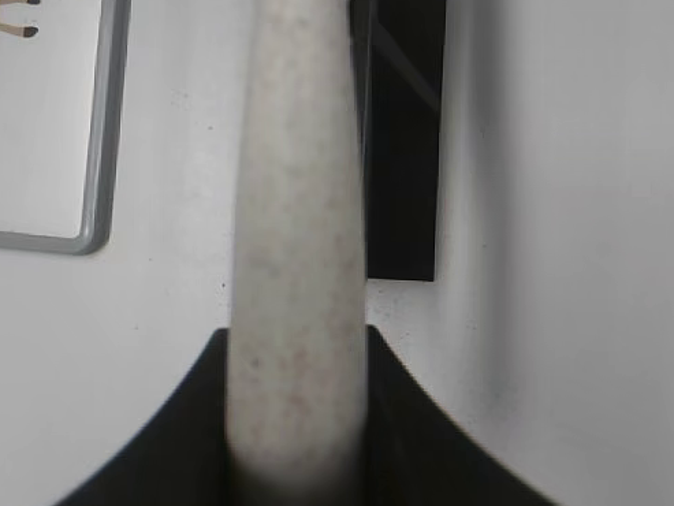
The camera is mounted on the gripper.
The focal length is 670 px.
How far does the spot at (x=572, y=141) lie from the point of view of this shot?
In this image, the depth of the spot at (x=572, y=141) is roughly 12.2 in.
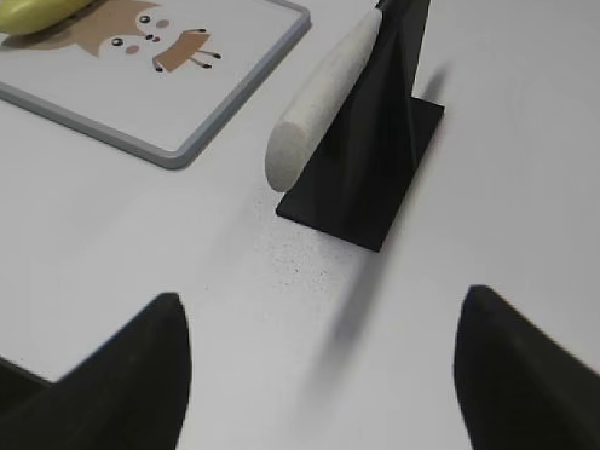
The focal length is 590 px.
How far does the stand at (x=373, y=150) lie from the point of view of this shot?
In this image, the depth of the stand at (x=373, y=150) is roughly 15.9 in.
